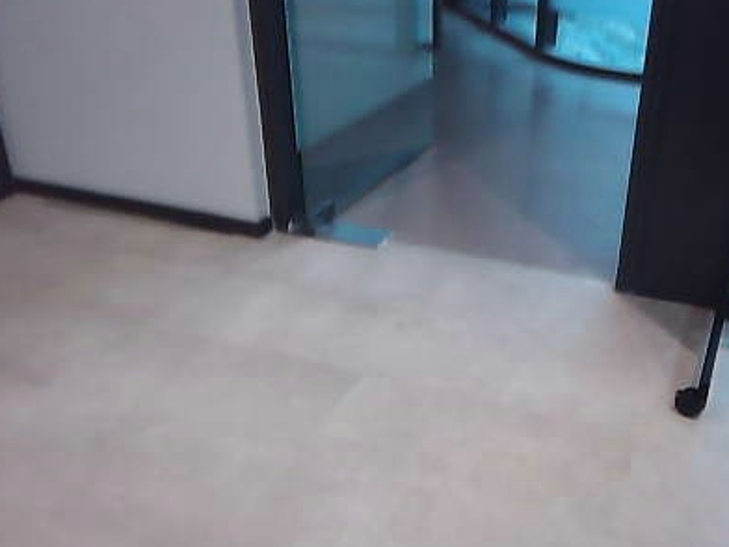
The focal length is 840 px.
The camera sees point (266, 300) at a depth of 7.5 feet.
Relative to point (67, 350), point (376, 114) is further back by 3.0 feet.
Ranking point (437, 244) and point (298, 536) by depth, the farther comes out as point (437, 244).
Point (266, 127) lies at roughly 8.4 feet from the camera.
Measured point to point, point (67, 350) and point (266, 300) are 1.6 feet apart.
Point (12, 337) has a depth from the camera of 7.1 feet.
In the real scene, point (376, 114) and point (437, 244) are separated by 2.2 feet, point to point.
